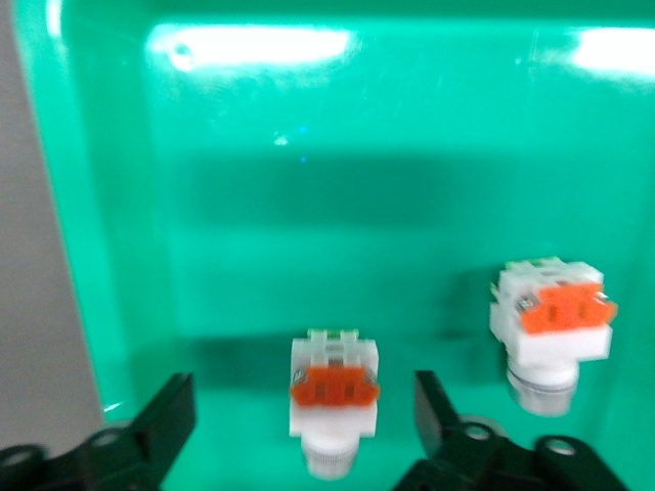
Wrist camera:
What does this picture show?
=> It shows a black gripper over a green tray holding two white and orange plastic parts.
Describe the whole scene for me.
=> Two small white plastic parts with orange pieces across them sit in a shiny green tray. The black fingers of a gripper reach in from the bottom edge, and a plain grey surface shows on the left. Bright light reflects off the top of the tray.
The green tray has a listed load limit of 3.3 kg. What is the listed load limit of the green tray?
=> The green tray's listed load limit is 3.3 kg.
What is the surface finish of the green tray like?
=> Smooth and glossy
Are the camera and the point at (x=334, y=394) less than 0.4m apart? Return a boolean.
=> True
